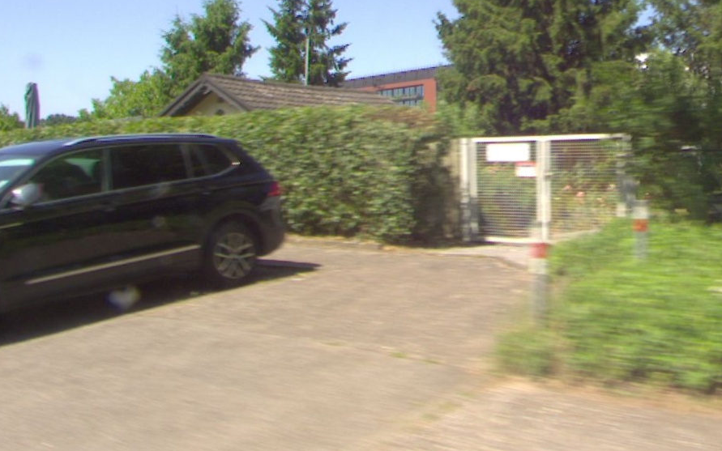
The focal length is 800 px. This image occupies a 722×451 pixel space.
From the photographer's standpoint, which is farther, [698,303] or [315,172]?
[315,172]

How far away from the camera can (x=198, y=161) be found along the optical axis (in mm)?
8912

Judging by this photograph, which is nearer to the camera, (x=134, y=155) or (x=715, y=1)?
(x=134, y=155)

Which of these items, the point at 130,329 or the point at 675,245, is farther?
the point at 130,329

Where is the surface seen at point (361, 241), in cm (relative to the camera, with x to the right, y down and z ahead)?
(4, 22, 1161)

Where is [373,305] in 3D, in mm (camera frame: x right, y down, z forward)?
(129, 683, 7216)

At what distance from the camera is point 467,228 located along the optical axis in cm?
1207

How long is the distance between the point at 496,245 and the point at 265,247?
356 cm

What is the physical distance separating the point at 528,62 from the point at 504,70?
1239 millimetres

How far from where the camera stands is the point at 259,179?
9.40 metres

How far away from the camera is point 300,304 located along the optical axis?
746 cm

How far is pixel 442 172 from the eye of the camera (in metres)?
11.8

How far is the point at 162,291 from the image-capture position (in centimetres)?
898

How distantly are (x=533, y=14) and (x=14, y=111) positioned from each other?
31.0 meters

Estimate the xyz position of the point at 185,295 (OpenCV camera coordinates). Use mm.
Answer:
(-1730, 671, 8737)

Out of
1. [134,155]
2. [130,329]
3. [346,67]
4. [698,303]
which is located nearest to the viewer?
[698,303]

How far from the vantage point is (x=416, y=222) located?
11.2m

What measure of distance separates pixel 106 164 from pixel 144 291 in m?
1.46

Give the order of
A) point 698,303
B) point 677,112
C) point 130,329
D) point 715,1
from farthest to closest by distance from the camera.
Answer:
point 715,1 > point 677,112 > point 130,329 > point 698,303

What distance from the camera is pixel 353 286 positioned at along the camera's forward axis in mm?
8139

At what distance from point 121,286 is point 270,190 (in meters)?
1.86

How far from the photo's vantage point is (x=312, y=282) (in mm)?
8497

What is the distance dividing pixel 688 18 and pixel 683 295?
25.2m
